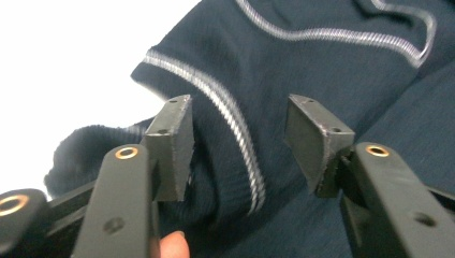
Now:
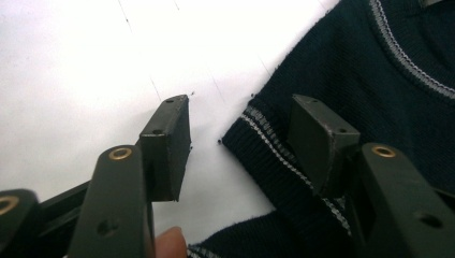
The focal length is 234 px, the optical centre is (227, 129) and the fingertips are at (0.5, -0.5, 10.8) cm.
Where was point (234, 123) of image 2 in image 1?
[138, 64]
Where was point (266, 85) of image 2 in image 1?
[164, 40]
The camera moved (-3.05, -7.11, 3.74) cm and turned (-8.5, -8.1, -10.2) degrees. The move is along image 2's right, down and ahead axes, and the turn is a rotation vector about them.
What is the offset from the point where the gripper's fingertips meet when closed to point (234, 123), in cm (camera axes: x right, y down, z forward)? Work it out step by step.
Match in image 1: (138, 64)
Lens distortion: small
Corrected for the turn = (138, 64) rotated by (8.5, 8.1, 10.2) degrees = (186, 16)
Parallax in y = 16 - 123 = -107 px
Pixels from centre = 16 - 129 = -113 px
Depth = (focal length * move down - pixels from centre * move ahead) / parallax = (234 * (-7.11) - (-113) * 3.74) / (-107) = (-1663.74 - (-422.62)) / (-107) = -1241.12 / (-107) = 11.6 cm
Right of the camera = (x - centre x) * depth / focal length = (234 - 227) * 11.6 / 234 = 0.3 cm
Down from the camera = (y - centre y) * depth / focal length = (123 - 129) * 11.6 / 234 = -0.3 cm
Offset = (right, down, depth) - fingertips = (0.3, -0.3, 11.6) - (0.5, -0.5, 10.8) = (-0.2, 0.2, 0.8) cm
Would the fingertips close on that exact spot? maybe
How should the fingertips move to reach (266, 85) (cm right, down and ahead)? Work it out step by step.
Match in image 1: (164, 40)
Lens distortion: small
Corrected for the turn = (164, 40) rotated by (8.5, 8.1, 10.2) degrees = (216, -7)
Parallax in y = -7 - 85 = -92 px
Pixels from centre = -7 - 129 = -136 px
Depth = (focal length * move down - pixels from centre * move ahead) / parallax = (234 * (-7.11) - (-136) * 3.74) / (-92) = (-1663.74 - (-508.64)) / (-92) = -1155.1 / (-92) = 12.6 cm
Right of the camera = (x - centre x) * depth / focal length = (266 - 227) * 12.6 / 234 = 2.1 cm
Down from the camera = (y - centre y) * depth / focal length = (85 - 129) * 12.6 / 234 = -2.4 cm
Offset = (right, down, depth) - fingertips = (2.1, -2.4, 12.6) - (0.5, -0.5, 10.8) = (1.6, -1.9, 1.8) cm
Would the fingertips close on that exact spot? no
